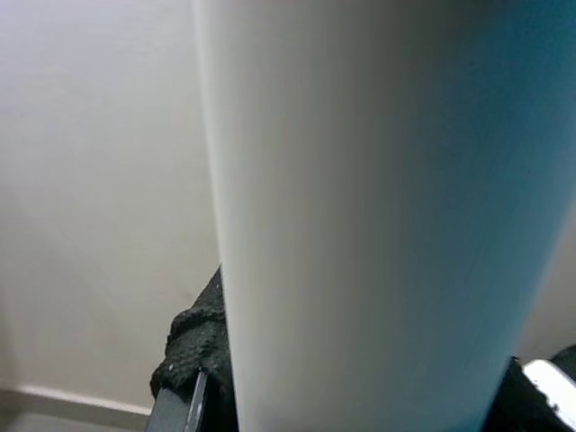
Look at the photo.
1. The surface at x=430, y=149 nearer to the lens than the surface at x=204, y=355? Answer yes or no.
yes
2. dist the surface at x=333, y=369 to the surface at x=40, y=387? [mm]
Close to 1031 millimeters.
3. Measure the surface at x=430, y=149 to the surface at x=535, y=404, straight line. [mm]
Around 49 millimeters.
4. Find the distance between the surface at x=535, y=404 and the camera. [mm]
The camera is 61 millimeters from the surface at x=535, y=404.
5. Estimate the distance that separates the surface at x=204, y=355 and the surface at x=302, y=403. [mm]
Somewhere around 19 millimeters.
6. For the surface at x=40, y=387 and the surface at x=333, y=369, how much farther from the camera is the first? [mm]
The surface at x=40, y=387 sits 774 millimeters further back.
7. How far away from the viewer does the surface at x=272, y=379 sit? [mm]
62 millimeters from the camera.
